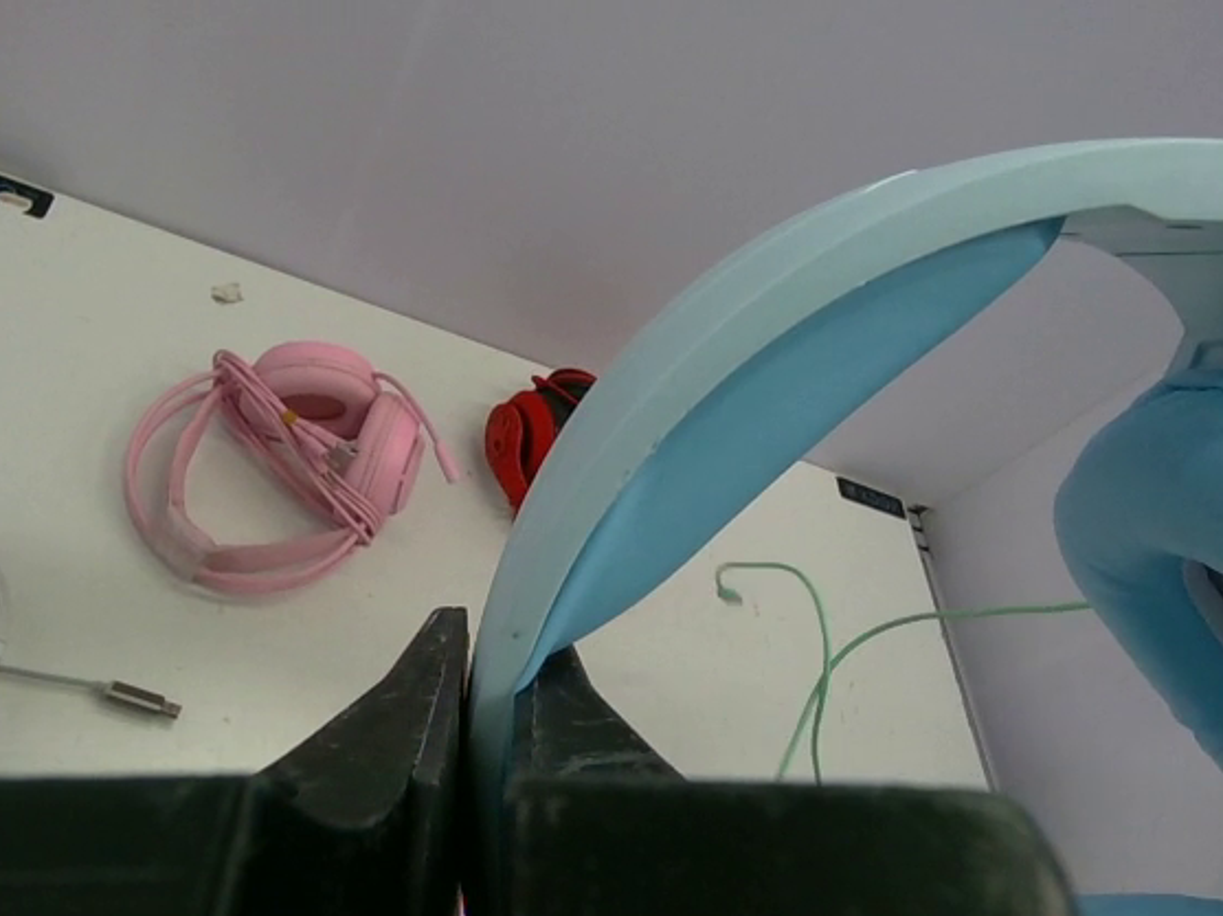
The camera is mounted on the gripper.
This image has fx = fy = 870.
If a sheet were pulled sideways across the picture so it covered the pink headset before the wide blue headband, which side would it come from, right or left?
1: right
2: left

2

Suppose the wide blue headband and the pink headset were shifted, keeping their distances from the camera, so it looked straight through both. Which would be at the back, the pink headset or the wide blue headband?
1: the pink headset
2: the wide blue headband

1

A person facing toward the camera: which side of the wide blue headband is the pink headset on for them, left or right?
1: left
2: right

2

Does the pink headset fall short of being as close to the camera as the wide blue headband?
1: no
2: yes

2

